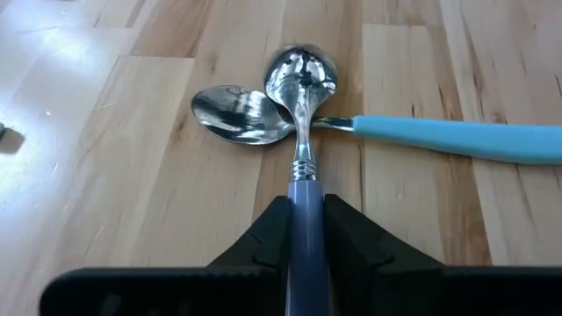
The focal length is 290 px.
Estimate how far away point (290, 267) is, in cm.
8.6
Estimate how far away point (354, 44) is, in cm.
12.6
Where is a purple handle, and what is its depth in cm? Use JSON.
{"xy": [309, 302], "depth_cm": 8.2}
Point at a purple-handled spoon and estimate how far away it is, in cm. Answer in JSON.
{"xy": [301, 77], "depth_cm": 11.1}
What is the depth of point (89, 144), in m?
0.11
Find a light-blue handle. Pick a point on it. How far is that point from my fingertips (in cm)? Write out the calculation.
Where the fingertips would meet: pixel (309, 210), depth: about 11.0 cm
Light-blue handle: pixel (520, 144), depth: about 9.7 cm
Forward = object depth - fingertip depth = 9.7 - 11.0 = -1.3 cm
Right of the fingertips: about 7.2 cm
Down from the fingertips: about -2.5 cm
Distance = sqrt(forward^2 + right^2 + down^2) = sqrt((-1.3)^2 + 7.2^2 + (-2.5)^2) = 7.7 cm
